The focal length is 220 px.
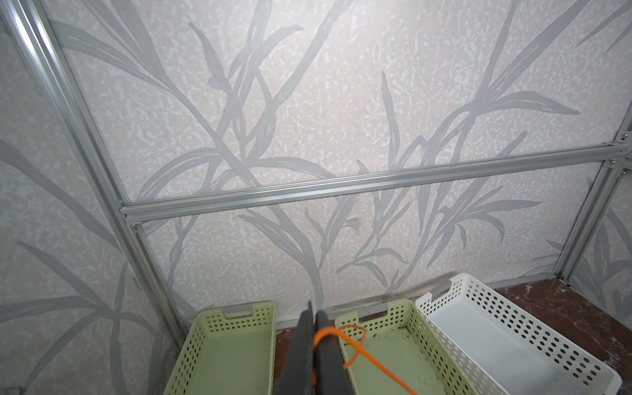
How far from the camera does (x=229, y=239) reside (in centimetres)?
53.7

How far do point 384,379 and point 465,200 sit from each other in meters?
0.46

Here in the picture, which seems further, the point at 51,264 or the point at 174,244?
the point at 174,244

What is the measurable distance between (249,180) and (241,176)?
0.058 ft

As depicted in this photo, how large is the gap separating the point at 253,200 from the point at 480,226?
635mm

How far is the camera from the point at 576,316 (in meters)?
0.59

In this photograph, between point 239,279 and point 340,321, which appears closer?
point 340,321

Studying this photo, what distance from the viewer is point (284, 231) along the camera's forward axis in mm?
554

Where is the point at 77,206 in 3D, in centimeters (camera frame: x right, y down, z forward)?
(-41.5, 1.6, 38.5)

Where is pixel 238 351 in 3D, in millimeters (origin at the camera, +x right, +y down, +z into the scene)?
(-198, 376, 574)

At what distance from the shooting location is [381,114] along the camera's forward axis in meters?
0.48

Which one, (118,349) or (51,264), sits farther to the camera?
(118,349)

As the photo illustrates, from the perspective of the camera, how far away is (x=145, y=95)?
1.308ft

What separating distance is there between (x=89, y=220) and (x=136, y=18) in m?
0.34

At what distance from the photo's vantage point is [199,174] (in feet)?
1.53

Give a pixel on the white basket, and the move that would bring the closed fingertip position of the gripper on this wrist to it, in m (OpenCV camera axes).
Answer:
(506,308), offset (0.483, 0.212, 0.463)

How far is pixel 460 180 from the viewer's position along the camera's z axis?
573 mm

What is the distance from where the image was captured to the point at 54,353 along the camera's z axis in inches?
12.96
